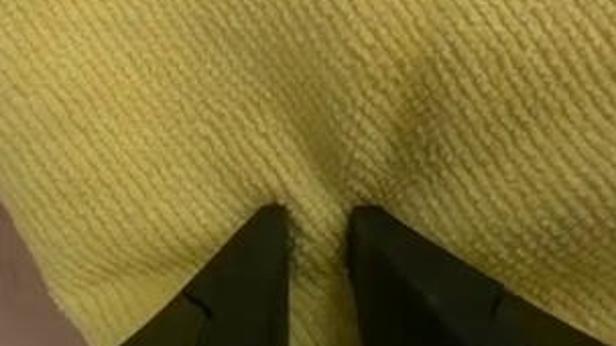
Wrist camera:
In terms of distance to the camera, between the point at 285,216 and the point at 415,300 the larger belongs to the point at 285,216.
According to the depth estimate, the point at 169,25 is 0.10 m from the camera.
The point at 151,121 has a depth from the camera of 0.10 m.
